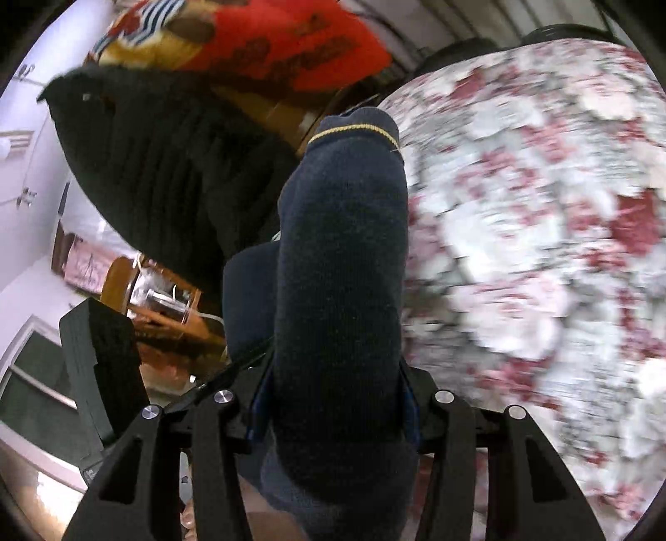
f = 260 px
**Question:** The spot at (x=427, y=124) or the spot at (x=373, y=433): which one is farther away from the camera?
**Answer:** the spot at (x=427, y=124)

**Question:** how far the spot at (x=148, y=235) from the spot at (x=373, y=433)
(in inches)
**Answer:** 19.5 inches

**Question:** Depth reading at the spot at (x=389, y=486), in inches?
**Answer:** 3.0 inches

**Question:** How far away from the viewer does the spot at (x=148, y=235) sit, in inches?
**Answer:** 15.2 inches

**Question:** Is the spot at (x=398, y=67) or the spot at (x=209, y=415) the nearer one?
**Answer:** the spot at (x=209, y=415)

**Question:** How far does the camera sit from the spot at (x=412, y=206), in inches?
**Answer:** 10.8 inches

